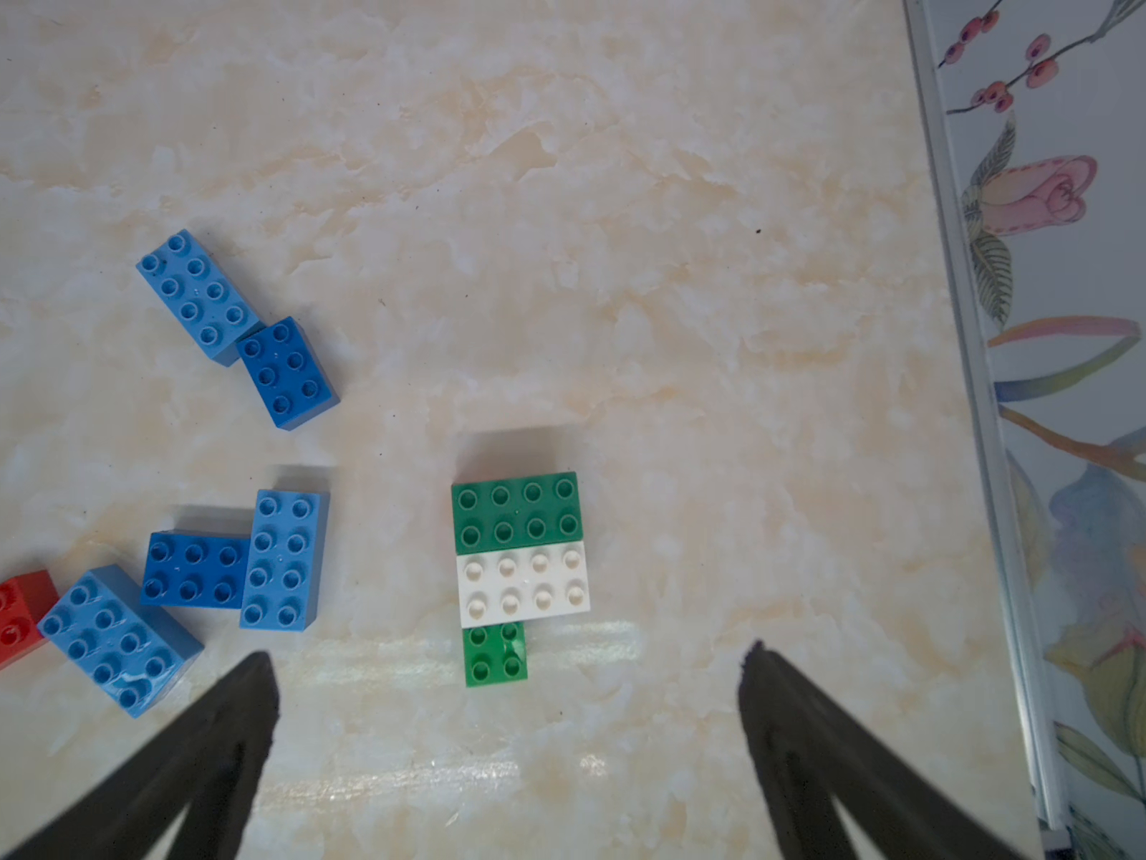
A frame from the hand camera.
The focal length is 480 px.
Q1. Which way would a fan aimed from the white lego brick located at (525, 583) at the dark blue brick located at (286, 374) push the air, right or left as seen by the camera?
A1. Left

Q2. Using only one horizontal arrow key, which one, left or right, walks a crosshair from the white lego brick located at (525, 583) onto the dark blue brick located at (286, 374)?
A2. Left

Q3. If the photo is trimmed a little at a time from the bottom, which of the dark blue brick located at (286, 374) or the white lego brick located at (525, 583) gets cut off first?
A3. The white lego brick

